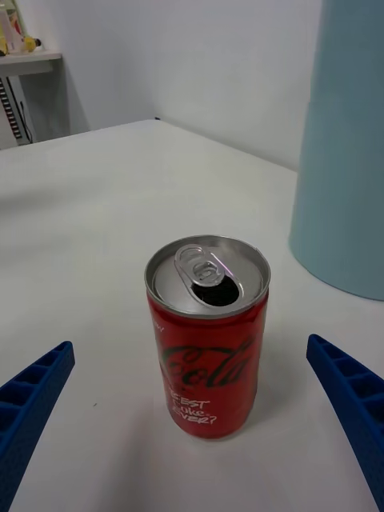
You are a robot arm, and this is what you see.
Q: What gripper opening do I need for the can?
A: It measures about 1.9 inches.
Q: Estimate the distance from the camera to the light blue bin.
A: Depth: 8.2 inches.
